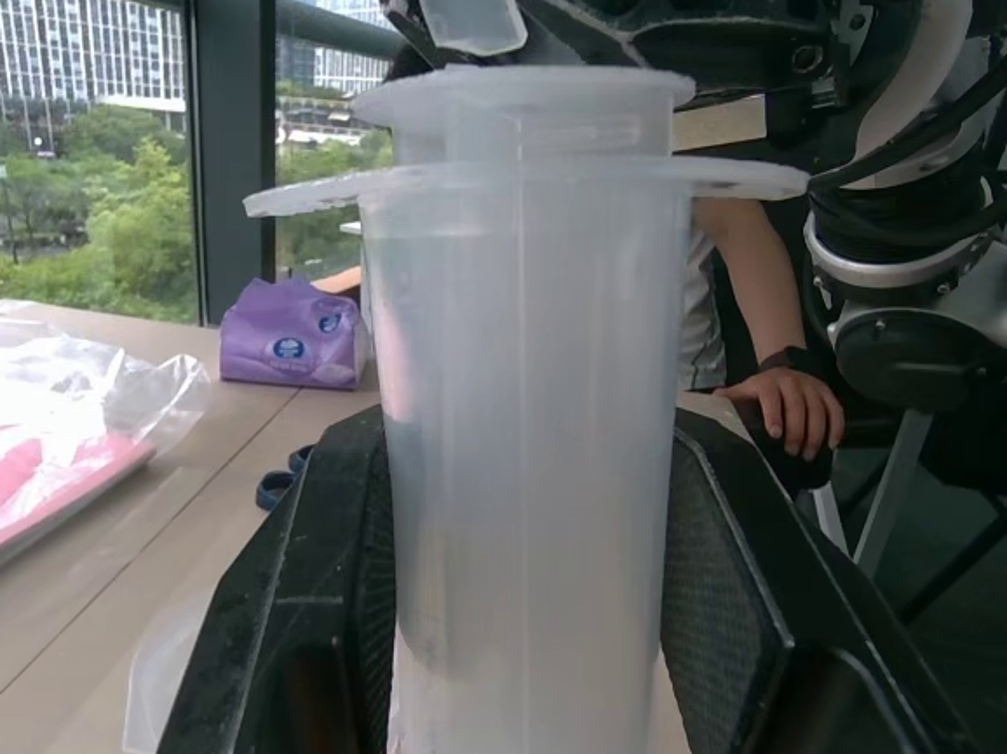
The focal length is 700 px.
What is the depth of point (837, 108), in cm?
11.7
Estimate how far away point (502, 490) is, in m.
0.074
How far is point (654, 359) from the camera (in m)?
0.072
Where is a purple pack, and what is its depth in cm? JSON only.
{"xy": [288, 335], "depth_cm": 55.9}
